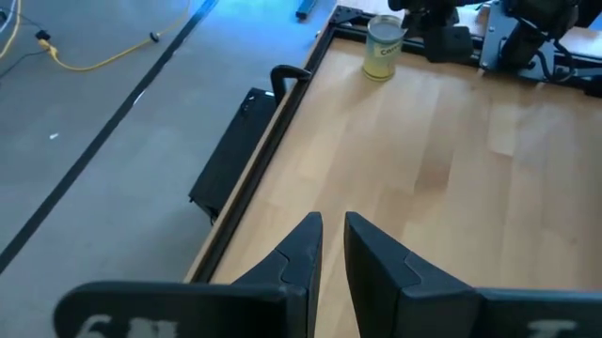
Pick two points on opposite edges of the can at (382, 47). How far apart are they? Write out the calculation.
True size ≈ 6.0 cm
Opposite edges: (366, 45), (399, 50)
Size in the image = √((399 − 366)² + (50 − 45)²) = 33 px
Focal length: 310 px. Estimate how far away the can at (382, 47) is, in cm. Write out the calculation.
Depth = focal length × true size ÷ size in the image = 310 × 6.0 ÷ 33 = 56.4 cm
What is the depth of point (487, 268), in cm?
42.9
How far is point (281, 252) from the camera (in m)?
0.072
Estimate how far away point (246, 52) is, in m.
1.875
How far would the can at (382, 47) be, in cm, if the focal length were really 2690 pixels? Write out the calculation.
Depth = focal length × true size ÷ size in the image = 2690 × 6.0 ÷ 33 = 489.1 cm
